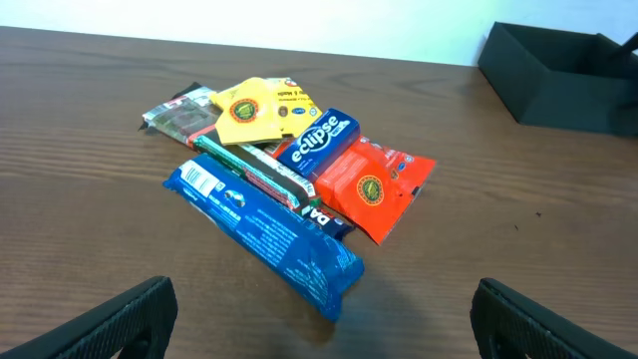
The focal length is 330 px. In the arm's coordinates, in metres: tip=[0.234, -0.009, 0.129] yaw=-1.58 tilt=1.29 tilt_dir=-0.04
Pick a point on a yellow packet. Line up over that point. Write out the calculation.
Yellow packet: pixel (271, 111)
Going straight down, the gripper lands: below the image
Offset right in the image ≈ -0.041 m
Offset up in the image ≈ 0.227 m
Image right, in the arm's axes = (cos(yaw), sin(yaw)) = (cos(-1.58), sin(-1.58)) = (-0.009, -1.000)
Image up, in the arm's axes = (-sin(yaw), cos(yaw)) = (1.000, -0.009)
Move = offset right × image right + offset up × image up = -0.041 × (-0.009, -1.000) + 0.227 × (1.000, -0.009) = (0.227, 0.039) m
Goal = tip + move = (0.234, -0.009) + (0.227, 0.039) = (0.461, 0.030) m
Distance to move = √(0.227² + 0.039²) = 0.230 m
Lined up before the move (within 0.02 m)? 0.230 ≥ 0.02, so no
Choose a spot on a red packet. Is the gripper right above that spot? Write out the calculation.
Red packet: pixel (369, 185)
Going straight down, the gripper lands: below the image
Offset right in the image ≈ 0.054 m
Offset up in the image ≈ 0.167 m
Image right, in the arm's axes = (cos(yaw), sin(yaw)) = (cos(-1.58), sin(-1.58)) = (-0.009, -1.000)
Image up, in the arm's axes = (-sin(yaw), cos(yaw)) = (1.000, -0.009)
Move = offset right × image right + offset up × image up = 0.054 × (-0.009, -1.000) + 0.167 × (1.000, -0.009) = (0.167, -0.056) m
Goal = tip + move = (0.234, -0.009) + (0.167, -0.056) = (0.401, -0.065) m
Distance to move = √(0.167² + (-0.056)²) = 0.176 m
Lined up (within 0.02 m)? 0.176 ≥ 0.02, so no
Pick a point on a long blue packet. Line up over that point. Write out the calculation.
Long blue packet: pixel (302, 253)
Going straight down, the gripper lands: below the image
Offset right in the image ≈ -0.003 m
Offset up in the image ≈ 0.086 m
Image right, in the arm's axes = (cos(yaw), sin(yaw)) = (cos(-1.58), sin(-1.58)) = (-0.009, -1.000)
Image up, in the arm's axes = (-sin(yaw), cos(yaw)) = (1.000, -0.009)
Move = offset right × image right + offset up × image up = -0.003 × (-0.009, -1.000) + 0.086 × (1.000, -0.009) = (0.086, 0.002) m
Goal = tip + move = (0.234, -0.009) + (0.086, 0.002) = (0.320, -0.007) m
Distance to move = √(0.086² + 0.002²) = 0.086 m
Lined up before the move (within 0.02 m)? 0.086 ≥ 0.02, so no
